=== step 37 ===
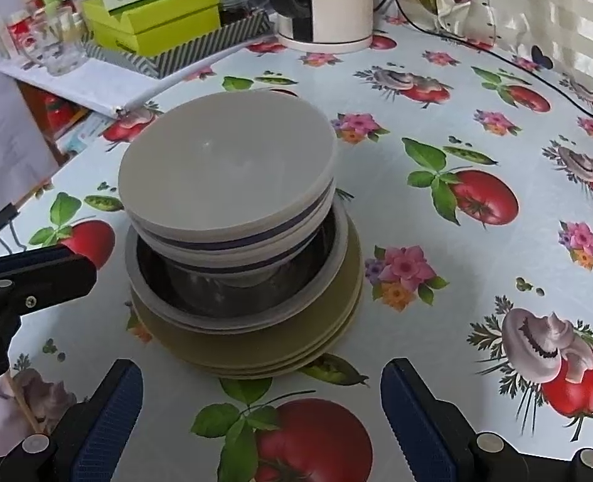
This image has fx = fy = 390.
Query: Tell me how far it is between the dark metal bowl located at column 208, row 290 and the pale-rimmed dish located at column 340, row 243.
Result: 76 mm
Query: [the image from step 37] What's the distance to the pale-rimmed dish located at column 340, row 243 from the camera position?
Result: 207 mm
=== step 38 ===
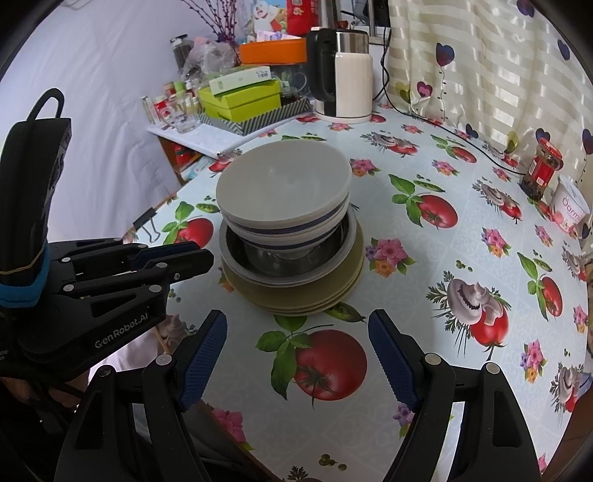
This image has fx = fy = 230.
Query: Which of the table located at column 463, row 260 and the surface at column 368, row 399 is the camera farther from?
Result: the table located at column 463, row 260
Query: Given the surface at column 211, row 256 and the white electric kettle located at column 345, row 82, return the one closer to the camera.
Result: the surface at column 211, row 256
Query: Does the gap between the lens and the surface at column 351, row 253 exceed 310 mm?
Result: no
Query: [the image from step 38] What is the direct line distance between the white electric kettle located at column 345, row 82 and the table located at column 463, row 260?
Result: 418 mm
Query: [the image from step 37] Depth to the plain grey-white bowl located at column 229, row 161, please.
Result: 205 mm
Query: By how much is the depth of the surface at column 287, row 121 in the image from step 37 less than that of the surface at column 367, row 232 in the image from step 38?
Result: 66 mm
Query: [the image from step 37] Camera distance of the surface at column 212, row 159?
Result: 205 mm
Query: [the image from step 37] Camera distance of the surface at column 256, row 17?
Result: 543 mm
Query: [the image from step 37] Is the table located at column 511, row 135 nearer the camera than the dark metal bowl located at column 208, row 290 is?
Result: no
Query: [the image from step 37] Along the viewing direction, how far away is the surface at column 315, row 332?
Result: 204 mm
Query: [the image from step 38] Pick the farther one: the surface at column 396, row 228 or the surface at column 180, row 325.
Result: the surface at column 396, row 228
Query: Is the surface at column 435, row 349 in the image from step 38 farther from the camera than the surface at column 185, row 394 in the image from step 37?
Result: no
